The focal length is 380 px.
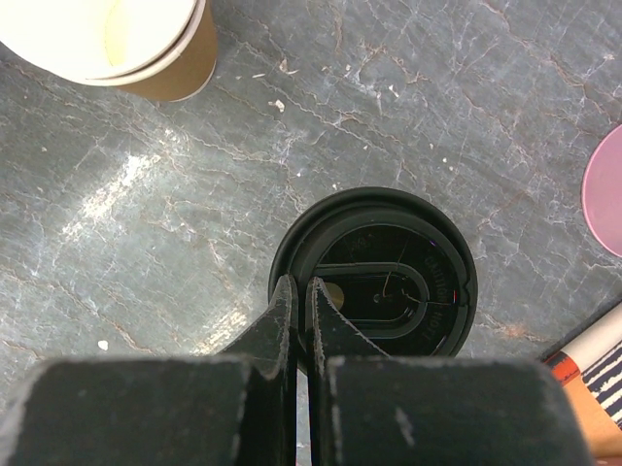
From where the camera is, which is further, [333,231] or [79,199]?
[79,199]

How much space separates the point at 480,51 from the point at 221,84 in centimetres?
17.4

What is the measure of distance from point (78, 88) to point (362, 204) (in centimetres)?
20.6

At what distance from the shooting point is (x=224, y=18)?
242mm

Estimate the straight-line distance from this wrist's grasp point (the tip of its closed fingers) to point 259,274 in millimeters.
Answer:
117

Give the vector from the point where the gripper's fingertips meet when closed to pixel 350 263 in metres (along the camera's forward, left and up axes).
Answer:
(0.009, -0.019, 0.008)

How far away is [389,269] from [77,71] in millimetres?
146

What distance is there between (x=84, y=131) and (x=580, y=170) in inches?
13.34

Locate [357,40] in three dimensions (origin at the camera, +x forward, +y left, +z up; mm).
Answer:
(247, -31, 127)

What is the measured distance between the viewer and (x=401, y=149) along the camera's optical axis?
257 millimetres

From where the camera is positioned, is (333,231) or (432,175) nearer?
(333,231)

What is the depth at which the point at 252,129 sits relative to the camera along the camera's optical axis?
0.250m

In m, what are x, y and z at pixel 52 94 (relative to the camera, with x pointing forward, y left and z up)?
(0.242, 0.165, 0.089)

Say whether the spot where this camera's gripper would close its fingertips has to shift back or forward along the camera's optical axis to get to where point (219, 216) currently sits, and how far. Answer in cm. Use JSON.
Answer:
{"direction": "forward", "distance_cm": 10.7}

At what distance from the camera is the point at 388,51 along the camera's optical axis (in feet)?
0.818

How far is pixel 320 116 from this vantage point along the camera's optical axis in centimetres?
25.2

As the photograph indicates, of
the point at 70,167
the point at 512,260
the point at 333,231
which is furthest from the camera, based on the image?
the point at 512,260

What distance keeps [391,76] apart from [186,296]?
203 mm

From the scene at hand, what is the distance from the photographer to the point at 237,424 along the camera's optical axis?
0.032 meters

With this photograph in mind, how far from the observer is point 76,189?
9.80 inches

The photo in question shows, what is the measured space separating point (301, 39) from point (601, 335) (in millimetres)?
292

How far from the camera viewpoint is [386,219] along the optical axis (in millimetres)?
154

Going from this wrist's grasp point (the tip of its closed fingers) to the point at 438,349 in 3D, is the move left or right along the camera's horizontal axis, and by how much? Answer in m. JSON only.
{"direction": "right", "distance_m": 0.059}

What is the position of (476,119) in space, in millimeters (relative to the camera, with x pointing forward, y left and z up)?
(257, -114, 78)

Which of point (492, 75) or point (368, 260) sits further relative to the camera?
point (492, 75)

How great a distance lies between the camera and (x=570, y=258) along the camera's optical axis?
27.2 cm

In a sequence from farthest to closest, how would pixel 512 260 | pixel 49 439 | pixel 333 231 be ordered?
pixel 512 260
pixel 333 231
pixel 49 439
